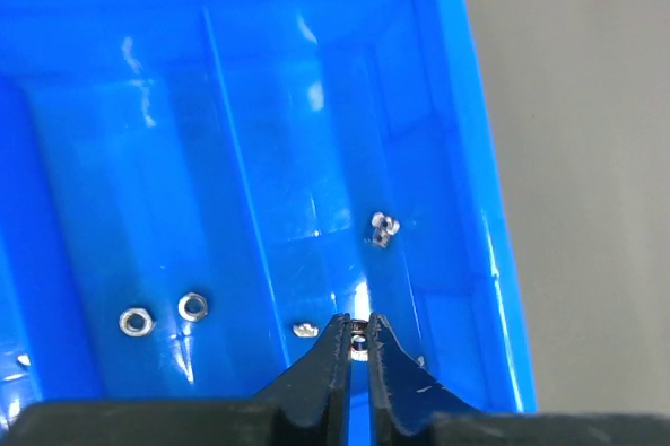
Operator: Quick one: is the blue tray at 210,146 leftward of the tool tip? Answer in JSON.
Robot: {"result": true}
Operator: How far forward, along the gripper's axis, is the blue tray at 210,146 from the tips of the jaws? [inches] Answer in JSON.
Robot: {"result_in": 4.0}
